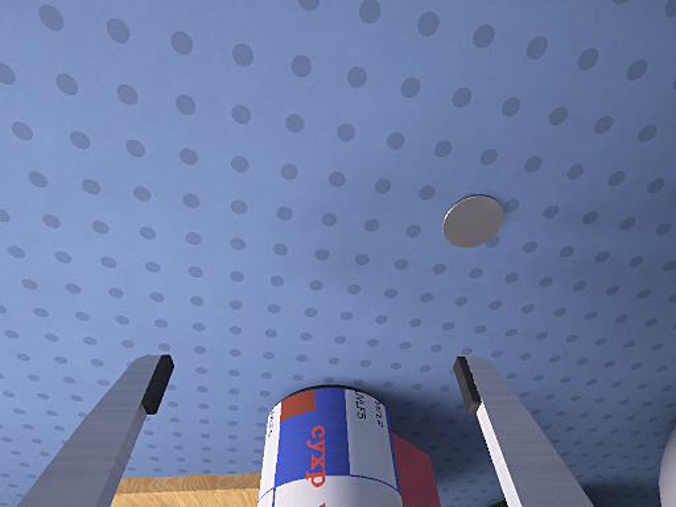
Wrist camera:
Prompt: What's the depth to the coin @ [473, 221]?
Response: 14.5 cm

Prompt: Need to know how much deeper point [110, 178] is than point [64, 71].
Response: 2.1 cm

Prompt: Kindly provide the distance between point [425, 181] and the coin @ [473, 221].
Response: 2.7 cm

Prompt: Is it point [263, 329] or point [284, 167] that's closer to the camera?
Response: Point [284, 167]

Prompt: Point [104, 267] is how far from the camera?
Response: 15.3 cm

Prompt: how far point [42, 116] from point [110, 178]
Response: 2.5 cm

